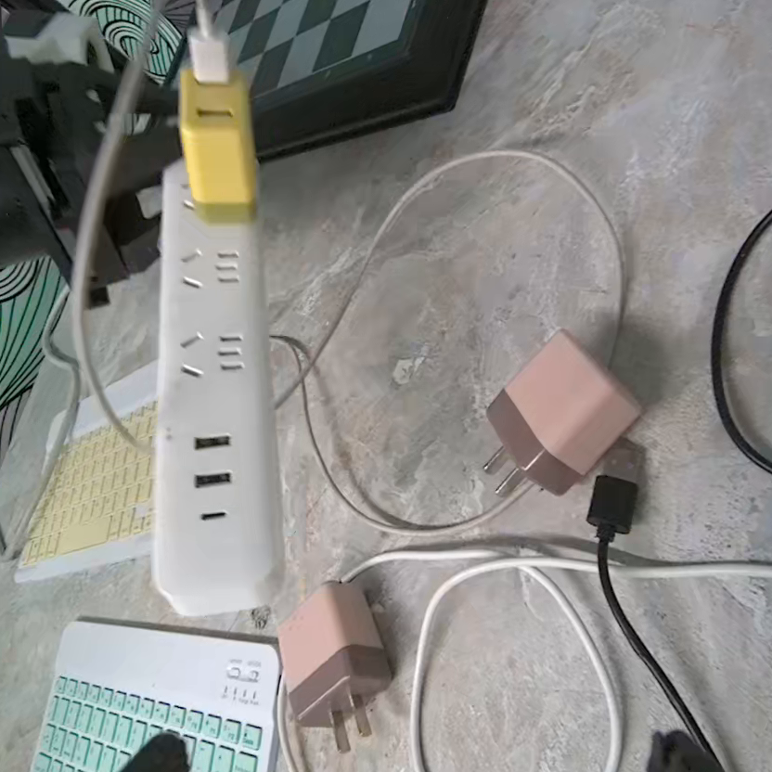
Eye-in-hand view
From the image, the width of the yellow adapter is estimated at 2.7 centimeters.
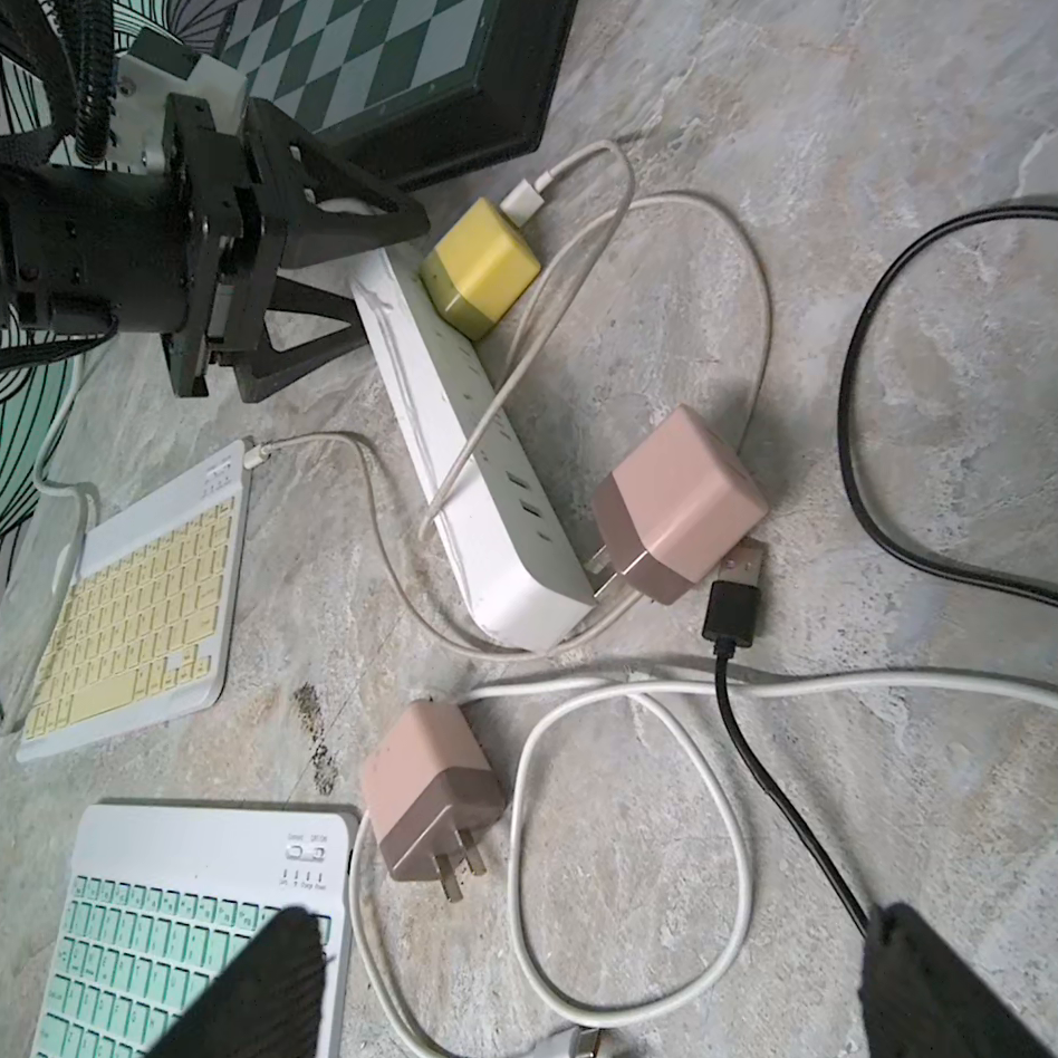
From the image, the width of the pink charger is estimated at 4.8 centimeters.
